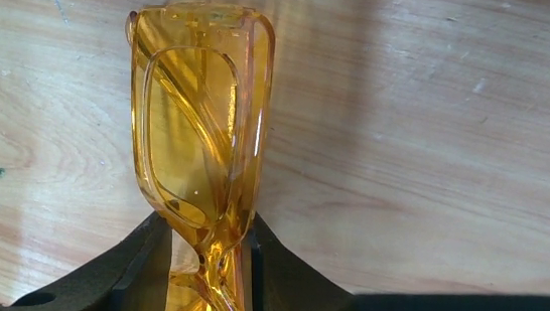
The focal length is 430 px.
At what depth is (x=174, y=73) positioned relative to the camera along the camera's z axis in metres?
0.118

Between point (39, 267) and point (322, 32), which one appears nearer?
point (322, 32)

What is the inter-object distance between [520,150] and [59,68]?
0.144 meters

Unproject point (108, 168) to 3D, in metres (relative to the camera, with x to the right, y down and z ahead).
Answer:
(-0.061, 0.005, 0.151)

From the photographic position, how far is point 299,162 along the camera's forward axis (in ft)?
0.465

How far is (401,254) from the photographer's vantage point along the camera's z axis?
15.1cm

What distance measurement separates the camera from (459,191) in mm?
140

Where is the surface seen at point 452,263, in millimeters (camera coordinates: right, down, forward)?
(58, 36, 151)

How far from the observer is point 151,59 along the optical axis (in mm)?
117

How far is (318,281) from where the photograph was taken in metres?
0.086

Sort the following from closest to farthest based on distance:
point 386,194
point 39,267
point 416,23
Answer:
1. point 416,23
2. point 386,194
3. point 39,267

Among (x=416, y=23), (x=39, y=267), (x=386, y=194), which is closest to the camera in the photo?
(x=416, y=23)

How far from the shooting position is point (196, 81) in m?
0.118

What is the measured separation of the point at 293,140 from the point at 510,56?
0.204ft

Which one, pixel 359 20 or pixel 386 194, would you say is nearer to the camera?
pixel 359 20

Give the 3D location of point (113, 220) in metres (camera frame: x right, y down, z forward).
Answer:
(-0.063, 0.025, 0.161)

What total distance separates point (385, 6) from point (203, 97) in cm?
5.4

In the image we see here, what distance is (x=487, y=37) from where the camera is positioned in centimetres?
12.0

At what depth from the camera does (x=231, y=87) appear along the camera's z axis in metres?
0.118

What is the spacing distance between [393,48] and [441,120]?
2.6 centimetres

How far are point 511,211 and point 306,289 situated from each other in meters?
0.089

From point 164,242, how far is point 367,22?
0.082 metres
